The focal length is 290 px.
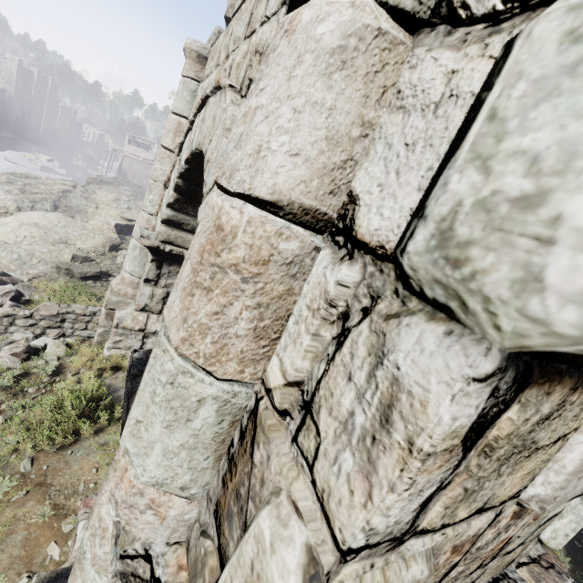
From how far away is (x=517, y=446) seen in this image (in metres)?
0.81

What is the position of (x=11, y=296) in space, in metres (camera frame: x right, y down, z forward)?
(-6.62, 0.12, 6.89)

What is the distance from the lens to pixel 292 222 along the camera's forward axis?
977mm

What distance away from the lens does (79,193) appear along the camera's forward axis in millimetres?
17453

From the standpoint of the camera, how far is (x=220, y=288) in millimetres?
1014

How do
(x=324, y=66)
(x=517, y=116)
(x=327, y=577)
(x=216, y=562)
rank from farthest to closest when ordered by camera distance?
(x=216, y=562) > (x=324, y=66) > (x=327, y=577) > (x=517, y=116)

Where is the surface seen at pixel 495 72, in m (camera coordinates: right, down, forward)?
(0.41, -0.44, 0.58)

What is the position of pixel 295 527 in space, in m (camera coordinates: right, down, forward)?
(0.01, 0.62, 0.76)

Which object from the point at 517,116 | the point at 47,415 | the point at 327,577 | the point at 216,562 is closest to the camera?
the point at 517,116

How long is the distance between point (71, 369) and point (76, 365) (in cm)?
21

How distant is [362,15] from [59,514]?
16.1ft

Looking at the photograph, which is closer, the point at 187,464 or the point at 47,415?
the point at 187,464

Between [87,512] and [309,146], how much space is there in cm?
376

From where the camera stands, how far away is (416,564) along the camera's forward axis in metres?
0.84

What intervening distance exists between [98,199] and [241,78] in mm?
20008

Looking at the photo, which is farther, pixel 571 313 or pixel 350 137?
pixel 350 137

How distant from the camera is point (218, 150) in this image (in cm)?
243

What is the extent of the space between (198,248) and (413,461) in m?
0.93

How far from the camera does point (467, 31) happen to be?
70 centimetres

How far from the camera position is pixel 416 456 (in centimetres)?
57

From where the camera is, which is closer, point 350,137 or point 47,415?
point 350,137

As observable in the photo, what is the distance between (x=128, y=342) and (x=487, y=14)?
261 inches

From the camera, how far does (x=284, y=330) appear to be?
42.1 inches
